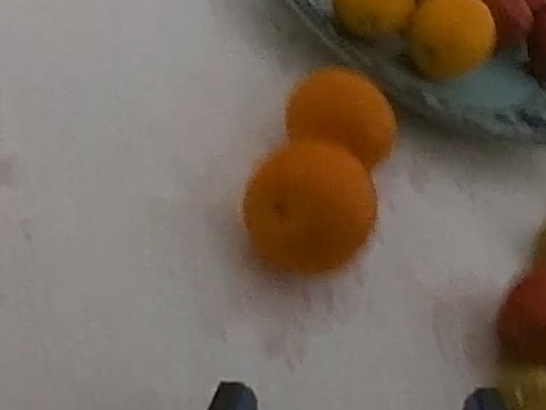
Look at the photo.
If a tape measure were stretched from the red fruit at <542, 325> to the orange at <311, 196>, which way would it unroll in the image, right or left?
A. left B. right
A.
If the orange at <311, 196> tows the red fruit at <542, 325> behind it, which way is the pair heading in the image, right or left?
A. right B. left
B.
